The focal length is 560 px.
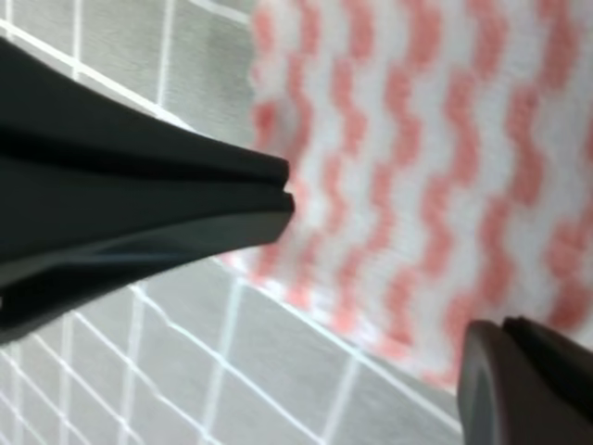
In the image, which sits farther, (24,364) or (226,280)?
(24,364)

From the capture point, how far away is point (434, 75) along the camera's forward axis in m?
0.132

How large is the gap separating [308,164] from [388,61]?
0.035m

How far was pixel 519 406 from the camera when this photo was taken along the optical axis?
77 mm

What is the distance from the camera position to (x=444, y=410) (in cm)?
15.9

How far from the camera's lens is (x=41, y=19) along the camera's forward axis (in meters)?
0.231

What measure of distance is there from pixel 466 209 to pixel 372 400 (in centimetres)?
7.3

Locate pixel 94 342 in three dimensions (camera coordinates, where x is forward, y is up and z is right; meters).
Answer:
(0.282, -0.052, -0.095)

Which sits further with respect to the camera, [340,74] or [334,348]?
[334,348]

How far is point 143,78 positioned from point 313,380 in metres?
0.121

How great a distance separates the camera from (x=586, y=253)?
11.8 centimetres

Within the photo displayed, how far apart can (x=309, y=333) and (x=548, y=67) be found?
105 mm

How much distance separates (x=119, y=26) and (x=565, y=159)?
0.155 metres

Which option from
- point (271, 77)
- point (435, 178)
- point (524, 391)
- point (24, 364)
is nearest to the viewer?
point (524, 391)

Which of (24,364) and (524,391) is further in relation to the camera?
(24,364)

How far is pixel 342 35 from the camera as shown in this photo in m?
0.145

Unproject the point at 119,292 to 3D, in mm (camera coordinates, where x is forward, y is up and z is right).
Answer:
(254, -24, -75)

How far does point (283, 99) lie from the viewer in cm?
16.2

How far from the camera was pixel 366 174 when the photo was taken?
147 mm

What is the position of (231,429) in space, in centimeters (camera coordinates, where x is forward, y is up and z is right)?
(22.7, -7.7, -2.2)

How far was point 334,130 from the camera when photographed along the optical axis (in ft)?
0.494

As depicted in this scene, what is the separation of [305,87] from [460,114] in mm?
46

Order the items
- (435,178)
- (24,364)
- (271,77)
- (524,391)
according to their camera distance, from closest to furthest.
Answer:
(524,391)
(435,178)
(271,77)
(24,364)
